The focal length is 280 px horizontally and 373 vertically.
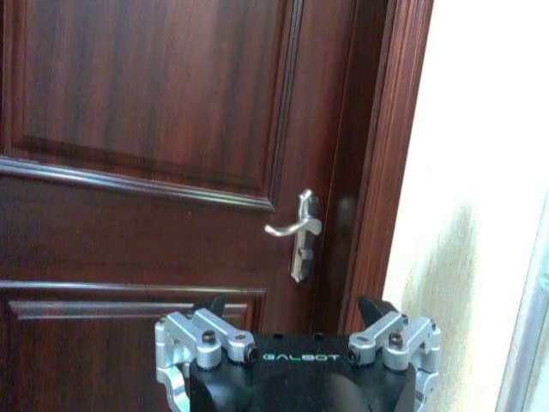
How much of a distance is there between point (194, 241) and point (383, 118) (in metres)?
0.351

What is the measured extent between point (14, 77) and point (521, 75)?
88.1 centimetres

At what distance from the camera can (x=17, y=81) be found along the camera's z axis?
36.6cm

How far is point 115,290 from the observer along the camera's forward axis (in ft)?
1.444

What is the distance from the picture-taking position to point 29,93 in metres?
0.372

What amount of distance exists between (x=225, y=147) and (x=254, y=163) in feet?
0.181

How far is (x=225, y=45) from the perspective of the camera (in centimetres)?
45.0

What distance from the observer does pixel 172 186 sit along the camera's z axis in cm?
45.0

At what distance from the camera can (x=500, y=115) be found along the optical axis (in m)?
0.574

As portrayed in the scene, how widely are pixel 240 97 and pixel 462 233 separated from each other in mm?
493

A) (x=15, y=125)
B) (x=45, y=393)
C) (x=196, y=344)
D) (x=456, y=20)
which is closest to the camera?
(x=196, y=344)

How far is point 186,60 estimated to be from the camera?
0.433 metres

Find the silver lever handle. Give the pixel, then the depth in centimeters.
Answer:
[296, 233], 53.0 centimeters

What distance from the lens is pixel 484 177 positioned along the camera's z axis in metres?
0.581

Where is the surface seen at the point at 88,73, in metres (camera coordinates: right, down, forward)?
(-0.268, -0.144, 0.392)

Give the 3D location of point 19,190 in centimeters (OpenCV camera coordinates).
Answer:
(-35.6, -1.9, 38.2)

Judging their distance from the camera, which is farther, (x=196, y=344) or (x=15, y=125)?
(x=15, y=125)

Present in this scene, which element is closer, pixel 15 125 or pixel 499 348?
pixel 15 125

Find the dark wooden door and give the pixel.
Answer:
[138,129]
